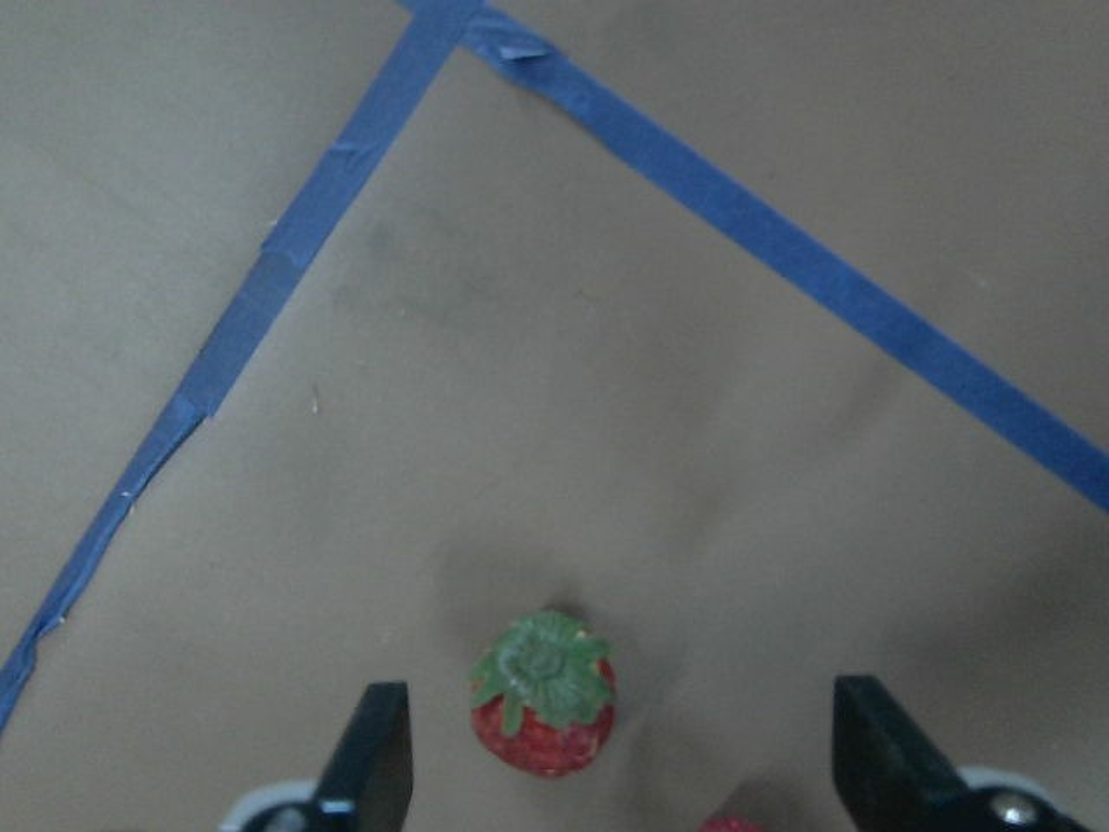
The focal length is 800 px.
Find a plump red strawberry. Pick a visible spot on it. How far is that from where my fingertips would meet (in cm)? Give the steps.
Where the fingertips would meet: at (618, 708), depth ≈ 16.0 cm
Plump red strawberry: at (544, 683), depth ≈ 16.3 cm
Ahead = object depth - fingertip depth = 16.3 - 16.0 = 0.3 cm
Right of the fingertips ≈ -1.5 cm
Down from the fingertips ≈ -0.4 cm
Straight-line distance = sqrt(ahead^2 + right^2 + down^2) = sqrt(0.3^2 + (-1.5)^2 + (-0.4)^2) = 1.6 cm
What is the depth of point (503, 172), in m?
0.167
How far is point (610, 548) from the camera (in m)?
0.180
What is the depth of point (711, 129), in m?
0.164
